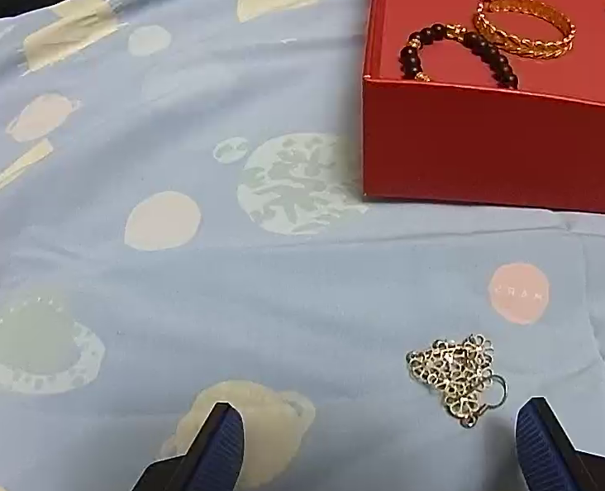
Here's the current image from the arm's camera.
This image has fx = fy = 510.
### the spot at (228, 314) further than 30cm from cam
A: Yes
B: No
B

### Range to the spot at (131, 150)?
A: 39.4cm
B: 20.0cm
B

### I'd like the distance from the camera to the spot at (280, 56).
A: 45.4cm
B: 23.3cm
B

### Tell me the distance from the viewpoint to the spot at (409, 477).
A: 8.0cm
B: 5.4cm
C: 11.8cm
C

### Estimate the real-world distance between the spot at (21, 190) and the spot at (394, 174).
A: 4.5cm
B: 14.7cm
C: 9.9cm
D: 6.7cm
B

